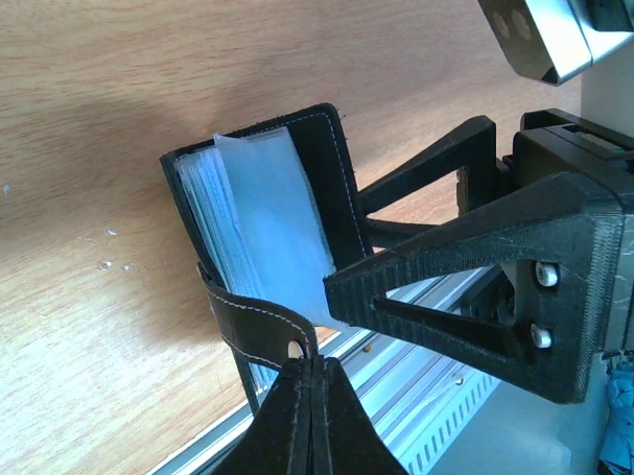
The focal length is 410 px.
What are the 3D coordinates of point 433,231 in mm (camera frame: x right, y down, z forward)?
(34, -2, 121)

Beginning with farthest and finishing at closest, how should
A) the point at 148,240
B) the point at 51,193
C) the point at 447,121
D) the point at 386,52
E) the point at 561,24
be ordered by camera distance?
1. the point at 447,121
2. the point at 386,52
3. the point at 148,240
4. the point at 51,193
5. the point at 561,24

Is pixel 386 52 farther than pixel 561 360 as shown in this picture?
Yes

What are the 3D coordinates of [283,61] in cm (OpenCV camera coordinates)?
(-1.9, -9.8, 22.6)

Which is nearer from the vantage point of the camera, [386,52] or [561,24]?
[561,24]

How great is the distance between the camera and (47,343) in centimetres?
16.1

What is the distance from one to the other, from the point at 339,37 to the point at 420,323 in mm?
194

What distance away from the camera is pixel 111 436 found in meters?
0.180

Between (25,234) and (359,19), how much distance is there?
0.738ft

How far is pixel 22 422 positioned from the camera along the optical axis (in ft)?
0.519

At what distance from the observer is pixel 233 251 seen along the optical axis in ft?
0.478

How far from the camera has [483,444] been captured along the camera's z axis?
0.403 m

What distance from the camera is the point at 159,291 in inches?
7.47

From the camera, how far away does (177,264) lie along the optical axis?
0.195 meters

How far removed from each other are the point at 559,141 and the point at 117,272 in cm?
17.8

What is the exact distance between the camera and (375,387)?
11.66 inches

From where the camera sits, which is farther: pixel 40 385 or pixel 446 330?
pixel 40 385

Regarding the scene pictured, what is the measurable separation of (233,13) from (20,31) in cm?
9.5

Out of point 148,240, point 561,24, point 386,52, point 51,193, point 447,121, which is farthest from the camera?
point 447,121

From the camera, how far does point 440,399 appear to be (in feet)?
1.133

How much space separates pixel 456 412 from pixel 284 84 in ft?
1.027

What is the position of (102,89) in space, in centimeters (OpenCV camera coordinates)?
(-9.0, -6.2, 16.8)

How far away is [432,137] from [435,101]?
0.028 meters
